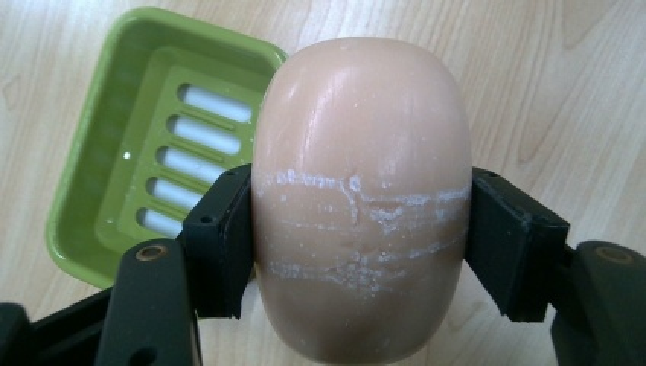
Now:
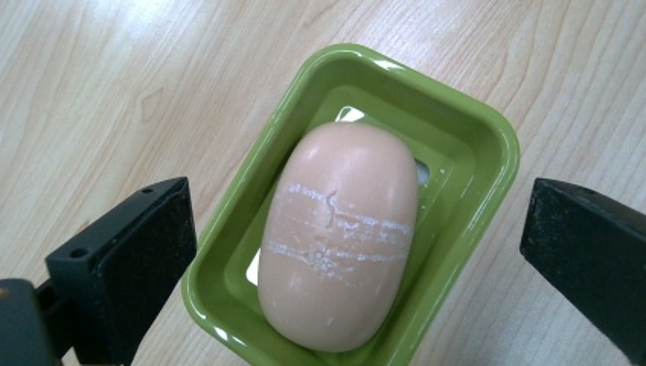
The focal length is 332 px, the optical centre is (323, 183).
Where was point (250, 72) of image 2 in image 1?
[95, 46]
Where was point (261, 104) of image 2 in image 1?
hidden
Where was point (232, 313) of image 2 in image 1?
[102, 256]
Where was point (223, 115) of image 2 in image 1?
[79, 90]
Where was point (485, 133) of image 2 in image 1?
[266, 63]
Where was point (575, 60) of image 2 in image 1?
out of view
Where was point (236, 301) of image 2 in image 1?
[111, 247]
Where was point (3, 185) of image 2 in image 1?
out of view
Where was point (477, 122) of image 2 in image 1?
[256, 54]
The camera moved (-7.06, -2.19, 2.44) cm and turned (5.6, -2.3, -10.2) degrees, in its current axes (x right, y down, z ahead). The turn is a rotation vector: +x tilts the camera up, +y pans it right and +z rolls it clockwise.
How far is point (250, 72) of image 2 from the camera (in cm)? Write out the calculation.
Match in image 1: (95, 46)
Lens distortion: small
Corrected for the turn = (95, 46) rotated by (-5.6, 2.3, 10.2) degrees = (145, 51)
Shift in x = 145 - 250 = -105 px
Pixels from centre = 145 - 323 = -178 px
Depth = (focal length × move right - pixels from centre × move ahead) / shift = (332 × (-7.06) - (-178) × 2.44) / (-105) = (-2343.92 - (-434.32)) / (-105) = -1909.6 / (-105) = 18.2 cm
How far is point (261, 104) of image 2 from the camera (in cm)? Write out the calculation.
Match in image 1: hidden, so can't triangulate
Depth by eye ≈ 17.5 cm
